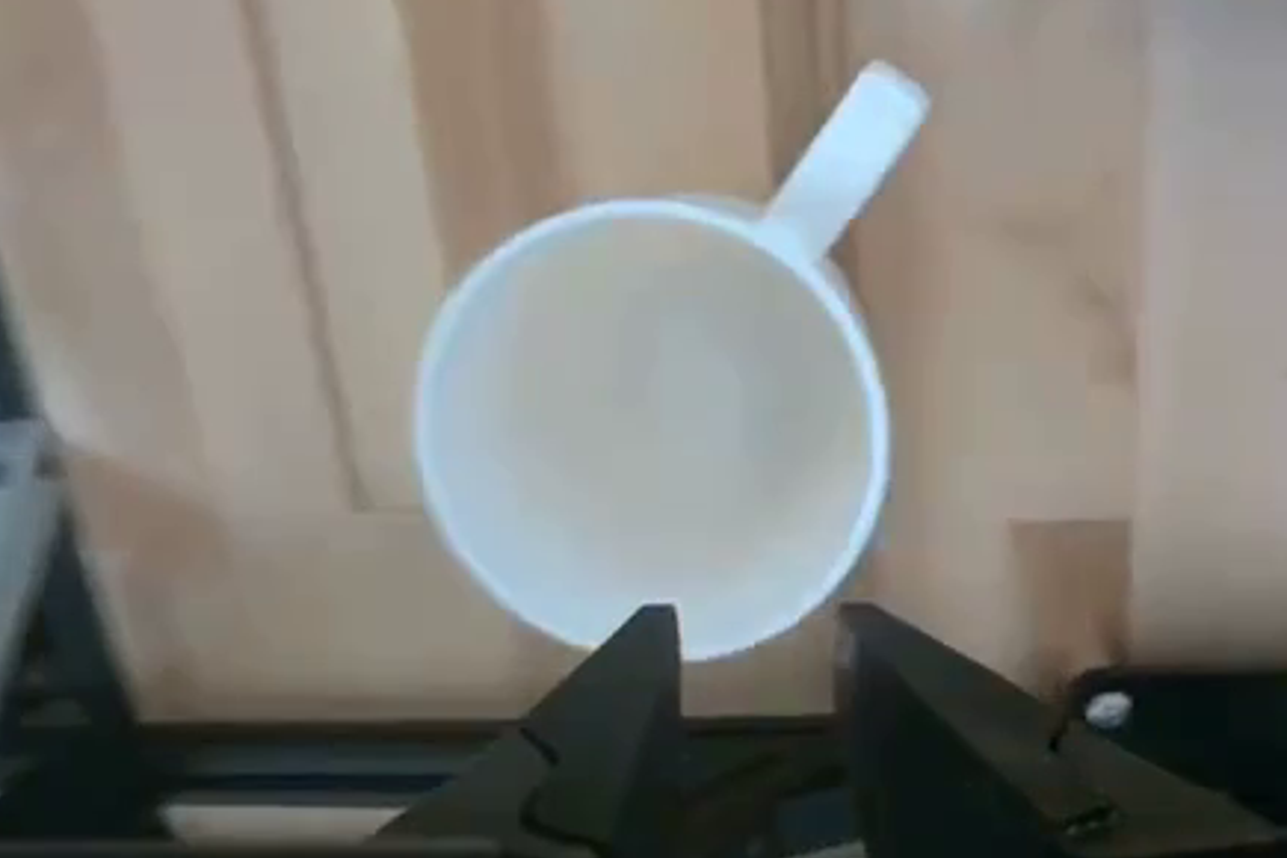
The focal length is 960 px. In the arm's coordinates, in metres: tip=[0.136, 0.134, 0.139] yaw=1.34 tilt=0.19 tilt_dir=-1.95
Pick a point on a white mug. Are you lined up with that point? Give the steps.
White mug: at (729, 439)
Spot straight below the gripper: (813, 370)
Gap right in the image ≈ -0.020 m
Gap up in the image ≈ -0.018 m
Image right, in the arm's axes = (cos(yaw), sin(yaw)) = (cos(1.34), sin(1.34)) = (0.229, 0.973)
Image up, in the arm's axes = (-sin(yaw), cos(yaw)) = (-0.973, 0.229)
Move = gap right · image right + gap up · image up = -0.020 · (0.229, 0.973) + (-0.018) · (-0.973, 0.229) = (0.013, -0.024) m
Goal = tip + move = (0.136, 0.134) + (0.013, -0.024) = (0.149, 0.110) m
Length of the move = √(0.013² + (-0.024)²) = 0.027 m
Lined up (within 0.02 m)? 0.027 ≥ 0.02, so no
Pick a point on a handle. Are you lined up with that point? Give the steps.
Handle: at (868, 131)
Spot straight below the gripper: (813, 370)
Gap right in the image ≈ 0.010 m
Gap up in the image ≈ 0.057 m
Image right, in the arm's axes = (cos(yaw), sin(yaw)) = (cos(1.34), sin(1.34)) = (0.229, 0.973)
Image up, in the arm's axes = (-sin(yaw), cos(yaw)) = (-0.973, 0.229)
Move = gap right · image right + gap up · image up = 0.010 · (0.229, 0.973) + 0.057 · (-0.973, 0.229) = (-0.053, 0.023) m
Goal = tip + move = (0.136, 0.134) + (-0.053, 0.023) = (0.083, 0.157) m
Length of the move = √((-0.053)² + 0.023²) = 0.058 m
Lined up (within 0.02 m)? 0.058 ≥ 0.02, so no
